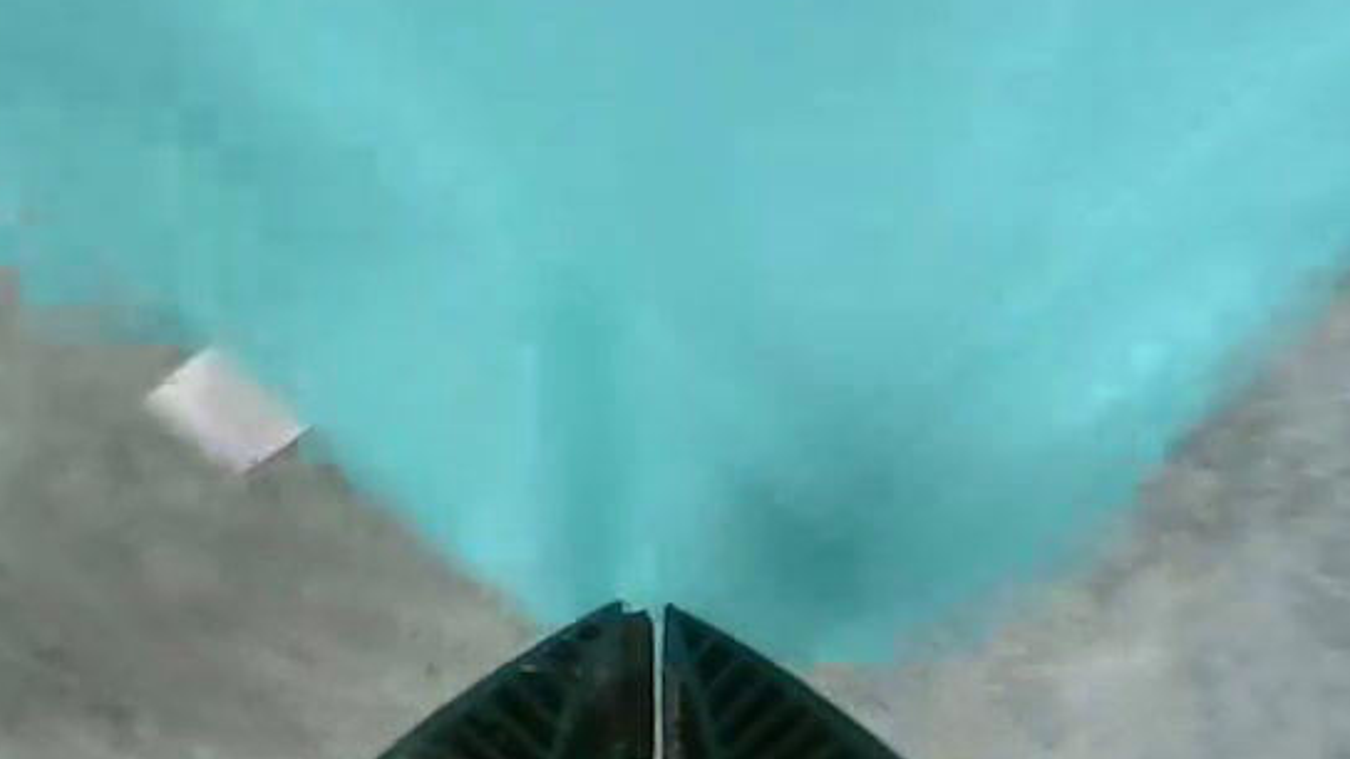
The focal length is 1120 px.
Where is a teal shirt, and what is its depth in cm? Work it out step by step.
Pixel: (760, 231)
Edges: (23, 284), (1311, 284)
Apparent size = 1311 − 23 = 1288 px
Physical size ≈ 16.1 cm
Depth = focal length × physical size ÷ apparent size = 1120 × 16.1 ÷ 1288 = 14.0 cm
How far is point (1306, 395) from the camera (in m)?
0.145
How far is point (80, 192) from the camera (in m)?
0.139
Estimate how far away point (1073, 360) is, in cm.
14.3
